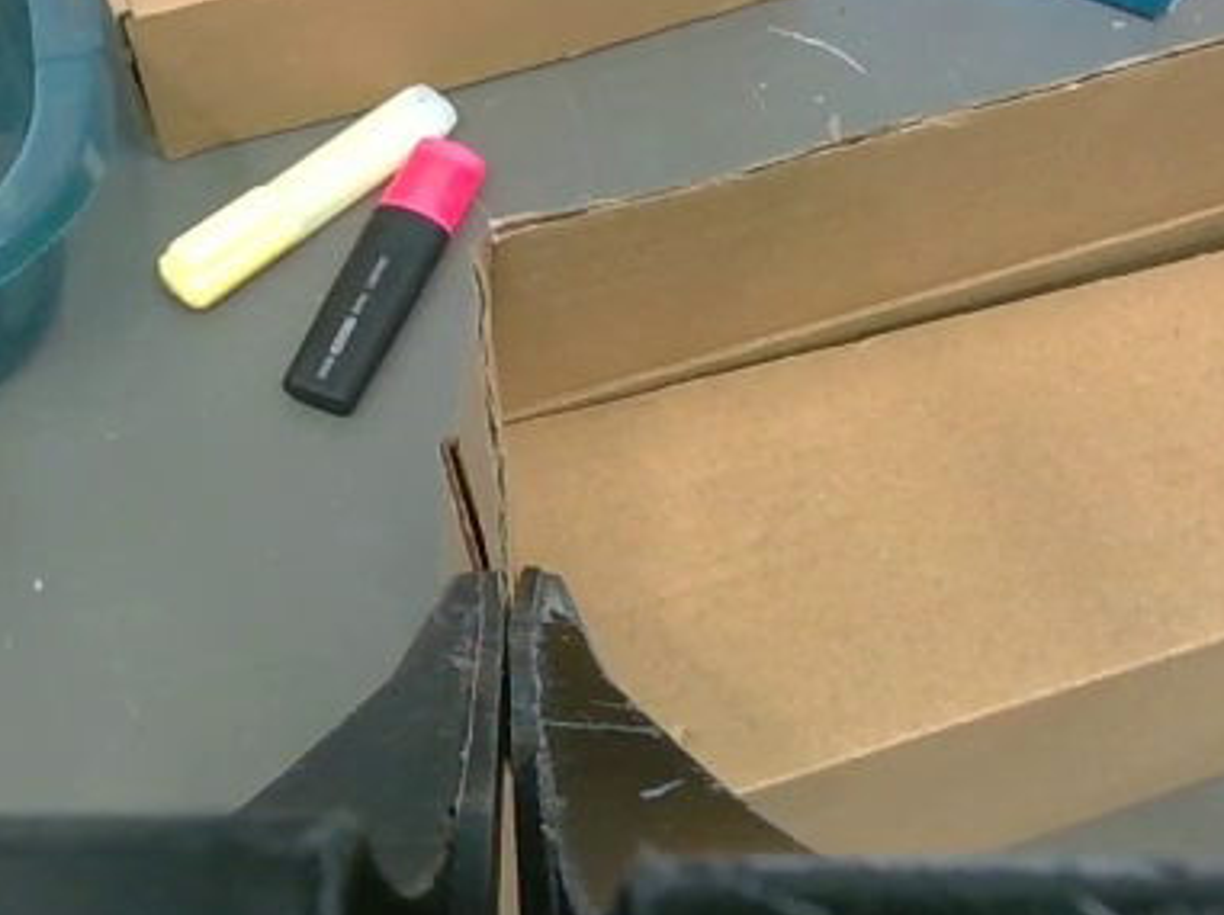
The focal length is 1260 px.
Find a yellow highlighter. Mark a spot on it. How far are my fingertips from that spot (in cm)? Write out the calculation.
Where the fingertips would meet: at (509, 607), depth ≈ 14.9 cm
Yellow highlighter: at (274, 216), depth ≈ 41.0 cm
Forward = object depth − fingertip depth = 41.0 − 14.9 = 26.1 cm
Right of the fingertips ≈ -7.5 cm
Down from the fingertips ≈ -9.4 cm
Distance = √(forward² + right² + down²) = √(26.1² + (-7.5)² + (-9.4)²) = 28.7 cm
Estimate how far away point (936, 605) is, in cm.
17.0
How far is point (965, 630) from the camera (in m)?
0.168
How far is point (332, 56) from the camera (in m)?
0.432
